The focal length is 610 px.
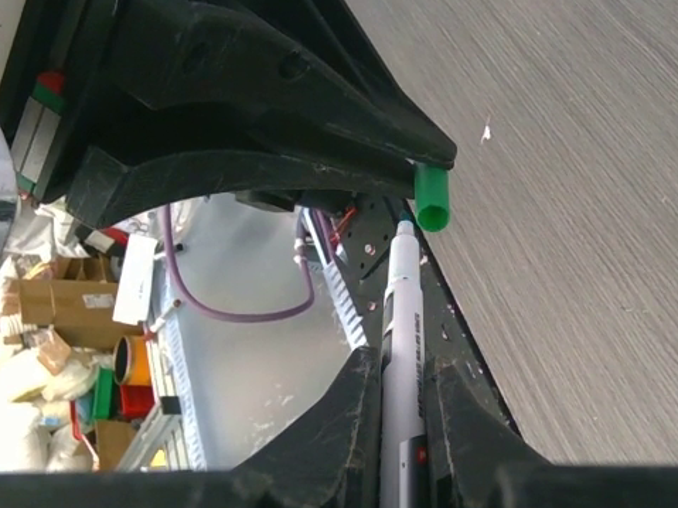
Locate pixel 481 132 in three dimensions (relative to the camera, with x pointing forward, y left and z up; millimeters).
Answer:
(493, -117, 99)

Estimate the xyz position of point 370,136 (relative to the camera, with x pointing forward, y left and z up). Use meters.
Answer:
(0.188, -0.010, 0.035)

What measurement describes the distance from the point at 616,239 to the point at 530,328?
0.089 metres

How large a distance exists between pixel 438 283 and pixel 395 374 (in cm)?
38.8

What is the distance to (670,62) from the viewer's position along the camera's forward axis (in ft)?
1.196

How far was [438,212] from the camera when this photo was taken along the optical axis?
7.55 inches

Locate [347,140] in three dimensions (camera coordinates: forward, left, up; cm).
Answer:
(19.9, -0.3, 3.6)

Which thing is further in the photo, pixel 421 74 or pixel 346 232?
pixel 346 232

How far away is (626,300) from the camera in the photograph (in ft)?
1.198

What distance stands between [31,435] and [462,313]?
267.4cm

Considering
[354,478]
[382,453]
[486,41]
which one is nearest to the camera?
[354,478]

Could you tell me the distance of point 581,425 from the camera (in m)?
0.377

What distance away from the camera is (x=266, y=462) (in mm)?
82

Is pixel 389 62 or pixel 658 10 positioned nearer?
pixel 658 10

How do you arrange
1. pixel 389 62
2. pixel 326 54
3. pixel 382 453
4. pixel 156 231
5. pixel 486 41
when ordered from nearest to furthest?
pixel 382 453, pixel 326 54, pixel 486 41, pixel 389 62, pixel 156 231

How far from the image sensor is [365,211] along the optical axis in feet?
1.935

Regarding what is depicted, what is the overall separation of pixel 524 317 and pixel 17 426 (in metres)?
2.760

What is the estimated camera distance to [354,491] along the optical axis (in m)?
0.075

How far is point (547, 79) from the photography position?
44.5 centimetres

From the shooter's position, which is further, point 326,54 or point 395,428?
point 326,54

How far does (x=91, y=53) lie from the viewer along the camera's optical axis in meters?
0.129

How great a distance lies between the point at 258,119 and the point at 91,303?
9.497 ft

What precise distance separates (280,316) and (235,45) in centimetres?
53.7
